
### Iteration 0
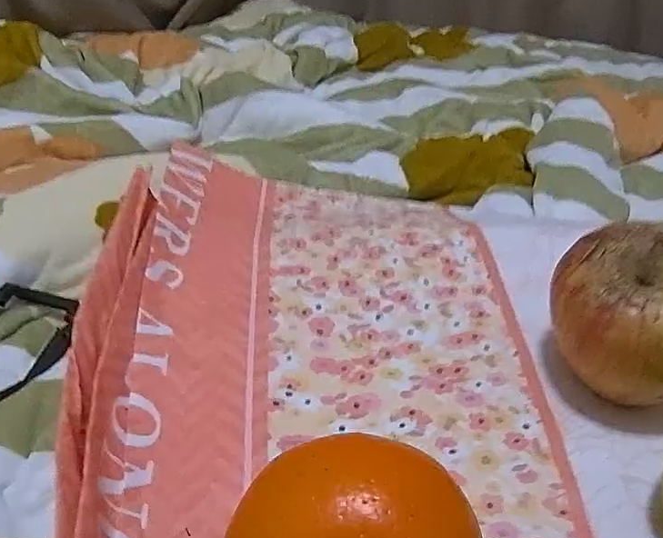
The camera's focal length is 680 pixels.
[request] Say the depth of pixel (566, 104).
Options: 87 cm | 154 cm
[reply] 87 cm
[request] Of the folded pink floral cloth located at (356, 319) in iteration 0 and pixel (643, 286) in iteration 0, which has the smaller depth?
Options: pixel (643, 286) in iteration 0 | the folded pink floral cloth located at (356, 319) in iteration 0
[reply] pixel (643, 286) in iteration 0
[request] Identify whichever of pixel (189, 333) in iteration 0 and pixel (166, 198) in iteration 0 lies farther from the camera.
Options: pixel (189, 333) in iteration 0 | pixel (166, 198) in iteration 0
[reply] pixel (166, 198) in iteration 0

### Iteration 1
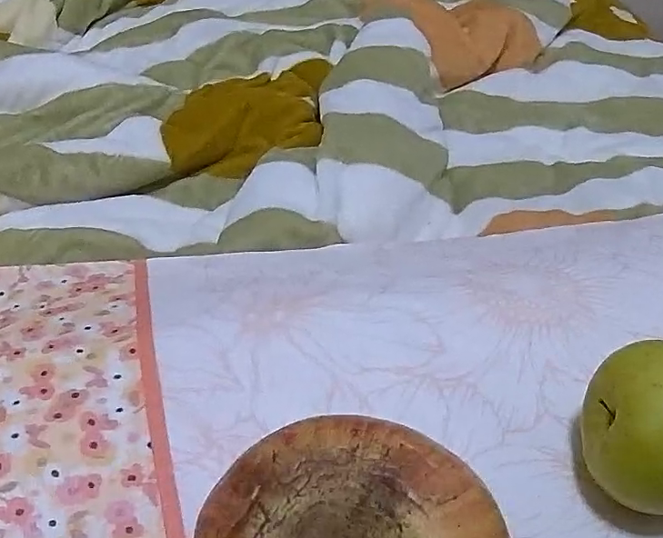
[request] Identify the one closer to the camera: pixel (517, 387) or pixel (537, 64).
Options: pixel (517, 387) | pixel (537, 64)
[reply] pixel (517, 387)
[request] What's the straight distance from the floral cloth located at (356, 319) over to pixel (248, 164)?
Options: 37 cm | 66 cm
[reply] 37 cm
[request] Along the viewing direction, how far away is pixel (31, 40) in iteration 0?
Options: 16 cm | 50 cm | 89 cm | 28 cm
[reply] 89 cm
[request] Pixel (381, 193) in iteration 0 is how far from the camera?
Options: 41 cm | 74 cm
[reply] 74 cm
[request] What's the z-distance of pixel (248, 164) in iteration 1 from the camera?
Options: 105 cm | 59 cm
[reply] 59 cm
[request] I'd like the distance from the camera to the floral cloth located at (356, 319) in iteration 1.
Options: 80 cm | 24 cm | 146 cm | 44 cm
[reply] 24 cm
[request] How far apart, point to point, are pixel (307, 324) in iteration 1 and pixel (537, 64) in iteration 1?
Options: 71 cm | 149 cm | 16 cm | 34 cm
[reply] 71 cm
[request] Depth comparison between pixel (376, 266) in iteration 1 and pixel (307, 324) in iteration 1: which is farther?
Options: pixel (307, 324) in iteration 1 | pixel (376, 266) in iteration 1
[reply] pixel (376, 266) in iteration 1
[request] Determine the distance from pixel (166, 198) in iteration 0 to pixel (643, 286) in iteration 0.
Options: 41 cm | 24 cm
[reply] 24 cm
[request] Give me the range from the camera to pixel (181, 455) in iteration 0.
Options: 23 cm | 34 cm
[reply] 23 cm
